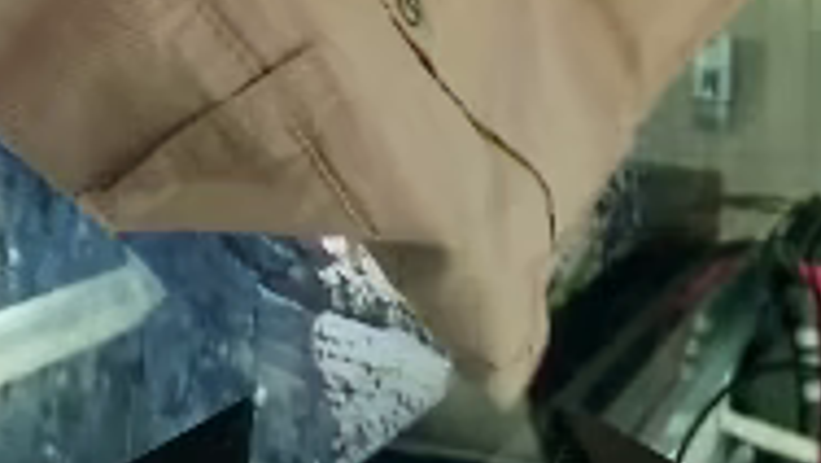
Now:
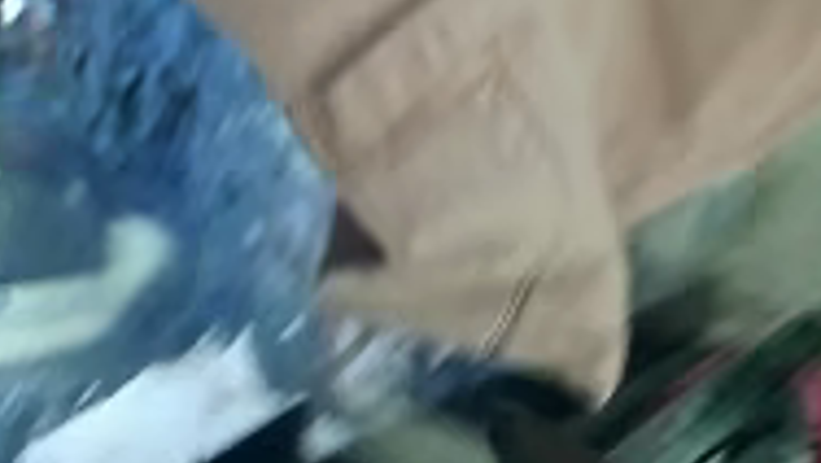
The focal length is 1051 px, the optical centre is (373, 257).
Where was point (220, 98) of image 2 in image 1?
moved
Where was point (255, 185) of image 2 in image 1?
moved
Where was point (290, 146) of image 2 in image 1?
moved
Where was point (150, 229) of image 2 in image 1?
moved
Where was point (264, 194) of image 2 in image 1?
moved
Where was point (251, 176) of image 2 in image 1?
moved
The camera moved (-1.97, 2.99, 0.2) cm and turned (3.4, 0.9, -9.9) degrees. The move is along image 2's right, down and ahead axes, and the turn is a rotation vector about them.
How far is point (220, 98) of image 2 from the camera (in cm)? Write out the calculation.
Same point in image 1: it moved, so can't triangulate
Depth by eye ≈ 21.2 cm
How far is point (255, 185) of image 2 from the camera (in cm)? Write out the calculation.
Same point in image 1: it moved, so can't triangulate
Depth by eye ≈ 22.8 cm
